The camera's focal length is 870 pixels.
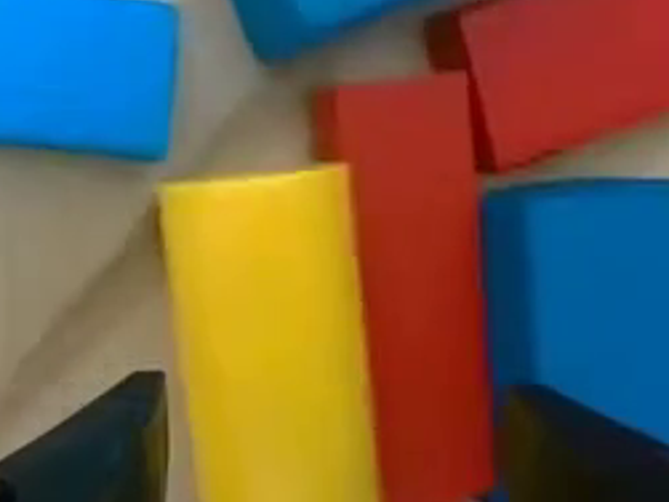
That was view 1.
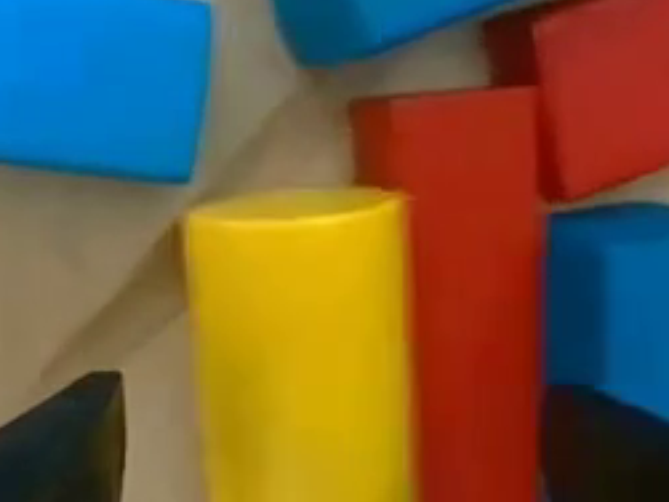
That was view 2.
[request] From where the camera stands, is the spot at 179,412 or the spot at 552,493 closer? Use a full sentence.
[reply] Comparing the spot at 179,412 and the spot at 552,493, the smaller distance from the camera belongs to the spot at 552,493.
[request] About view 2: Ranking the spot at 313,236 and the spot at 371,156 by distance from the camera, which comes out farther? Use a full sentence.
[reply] As for the spot at 313,236 and the spot at 371,156, the farther away is the spot at 371,156.
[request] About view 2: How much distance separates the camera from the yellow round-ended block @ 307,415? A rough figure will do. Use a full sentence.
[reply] Looking through the camera, the yellow round-ended block @ 307,415 is about 11 cm away.
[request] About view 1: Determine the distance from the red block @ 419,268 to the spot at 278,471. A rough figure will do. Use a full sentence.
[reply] Between the red block @ 419,268 and the spot at 278,471, the distance is 4 cm.
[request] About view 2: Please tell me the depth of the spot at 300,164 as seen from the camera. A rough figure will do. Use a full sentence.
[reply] The picture puts the spot at 300,164 at a depth of 13 cm.
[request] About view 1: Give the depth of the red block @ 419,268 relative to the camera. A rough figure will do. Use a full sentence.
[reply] Measured from the camera, the red block @ 419,268 is 15 cm away.
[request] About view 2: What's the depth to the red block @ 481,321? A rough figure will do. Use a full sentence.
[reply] From where the picture was taken, the red block @ 481,321 is about 13 cm away.
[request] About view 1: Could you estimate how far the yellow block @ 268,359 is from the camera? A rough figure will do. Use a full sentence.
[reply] Measured from the camera, the yellow block @ 268,359 is 13 cm away.
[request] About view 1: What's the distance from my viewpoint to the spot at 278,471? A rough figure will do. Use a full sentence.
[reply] The spot at 278,471 appears at a camera distance of 13 cm.
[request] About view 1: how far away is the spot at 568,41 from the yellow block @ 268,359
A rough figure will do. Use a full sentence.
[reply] Going straight from the yellow block @ 268,359 to the spot at 568,41 covers 8 cm.
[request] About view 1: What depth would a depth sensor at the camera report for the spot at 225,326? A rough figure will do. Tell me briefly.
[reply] The spot at 225,326 is at a depth of 13 cm.
